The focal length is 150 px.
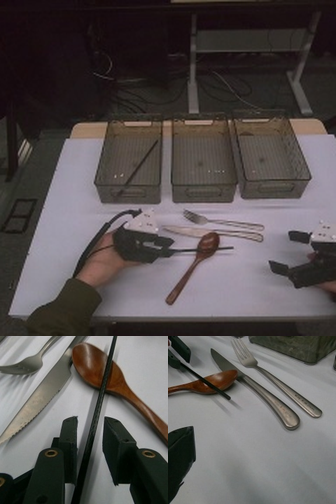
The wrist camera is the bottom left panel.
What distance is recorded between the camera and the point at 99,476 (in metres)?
0.113

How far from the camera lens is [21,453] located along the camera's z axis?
0.115m

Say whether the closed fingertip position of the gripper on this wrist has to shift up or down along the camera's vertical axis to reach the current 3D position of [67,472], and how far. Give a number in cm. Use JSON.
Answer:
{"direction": "down", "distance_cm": 1.9}

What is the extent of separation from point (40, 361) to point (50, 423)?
80 mm

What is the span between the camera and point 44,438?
123 mm

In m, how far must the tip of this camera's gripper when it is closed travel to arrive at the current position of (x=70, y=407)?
0.038

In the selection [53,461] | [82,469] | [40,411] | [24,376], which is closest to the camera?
[53,461]

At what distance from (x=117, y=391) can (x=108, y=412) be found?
0.069ft

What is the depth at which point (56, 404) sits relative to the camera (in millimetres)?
141

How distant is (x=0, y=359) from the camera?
164mm

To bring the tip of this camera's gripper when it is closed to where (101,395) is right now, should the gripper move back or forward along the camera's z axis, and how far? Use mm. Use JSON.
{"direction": "forward", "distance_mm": 29}

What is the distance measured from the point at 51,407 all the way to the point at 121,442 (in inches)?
3.34

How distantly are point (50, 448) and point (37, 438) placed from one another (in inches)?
2.17

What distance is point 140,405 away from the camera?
136mm

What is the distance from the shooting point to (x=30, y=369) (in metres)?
0.157

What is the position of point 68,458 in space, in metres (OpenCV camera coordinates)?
(-0.008, 0.019, 0.075)

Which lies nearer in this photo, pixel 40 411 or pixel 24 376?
pixel 40 411

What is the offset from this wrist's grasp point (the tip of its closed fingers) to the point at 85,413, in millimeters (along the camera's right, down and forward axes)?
(-3, -14, 27)

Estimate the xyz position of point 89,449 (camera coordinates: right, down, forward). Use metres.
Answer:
(0.004, 0.021, 0.110)

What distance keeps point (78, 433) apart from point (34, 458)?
0.039 m

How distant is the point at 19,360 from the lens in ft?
0.546

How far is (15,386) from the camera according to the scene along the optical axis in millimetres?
147

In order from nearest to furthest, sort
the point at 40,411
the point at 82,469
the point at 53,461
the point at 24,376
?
1. the point at 53,461
2. the point at 82,469
3. the point at 40,411
4. the point at 24,376

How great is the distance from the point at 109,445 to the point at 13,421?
82 millimetres

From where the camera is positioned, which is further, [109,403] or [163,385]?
[163,385]

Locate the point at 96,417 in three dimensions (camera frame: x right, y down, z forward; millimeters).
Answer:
(10, -2, 124)

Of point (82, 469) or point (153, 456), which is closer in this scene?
point (153, 456)
